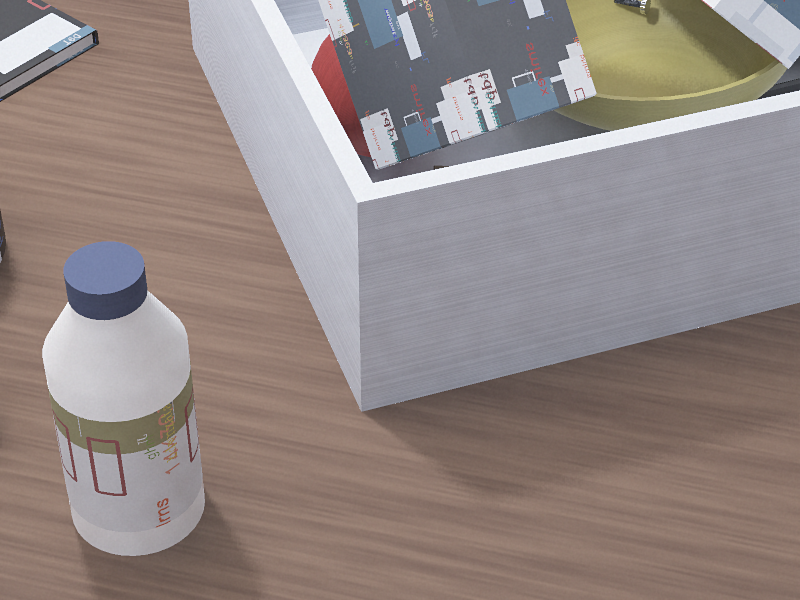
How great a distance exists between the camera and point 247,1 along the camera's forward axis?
2.760 ft

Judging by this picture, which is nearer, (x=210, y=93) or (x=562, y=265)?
(x=562, y=265)

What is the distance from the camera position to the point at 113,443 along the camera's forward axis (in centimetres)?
69.8

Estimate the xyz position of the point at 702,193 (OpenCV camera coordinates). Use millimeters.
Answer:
(132, -46, 787)

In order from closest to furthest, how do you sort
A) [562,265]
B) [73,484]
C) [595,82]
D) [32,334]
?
[73,484] < [562,265] < [32,334] < [595,82]

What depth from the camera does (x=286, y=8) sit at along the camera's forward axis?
1.005 meters

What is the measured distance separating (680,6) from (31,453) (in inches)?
17.30

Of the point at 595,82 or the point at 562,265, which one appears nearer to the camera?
the point at 562,265

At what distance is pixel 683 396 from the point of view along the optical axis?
812 mm

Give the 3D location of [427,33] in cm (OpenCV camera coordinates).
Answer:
(1.2, -11.8, 80.0)

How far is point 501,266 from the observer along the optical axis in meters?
0.775

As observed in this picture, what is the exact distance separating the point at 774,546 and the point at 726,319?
13.7cm

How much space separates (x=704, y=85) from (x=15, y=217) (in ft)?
1.190

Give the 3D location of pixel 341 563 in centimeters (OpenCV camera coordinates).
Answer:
(-2.4, 10.8, 74.1)

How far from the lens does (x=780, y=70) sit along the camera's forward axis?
2.934 ft

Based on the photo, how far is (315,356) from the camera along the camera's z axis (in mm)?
830

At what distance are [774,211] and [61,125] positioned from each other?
38.2cm

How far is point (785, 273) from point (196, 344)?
27.5cm

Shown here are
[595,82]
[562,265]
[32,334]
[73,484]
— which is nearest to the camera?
[73,484]

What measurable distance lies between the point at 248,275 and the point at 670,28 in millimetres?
286

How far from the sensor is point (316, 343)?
837 mm

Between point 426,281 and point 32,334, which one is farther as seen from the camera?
point 32,334

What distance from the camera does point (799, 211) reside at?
0.816 metres
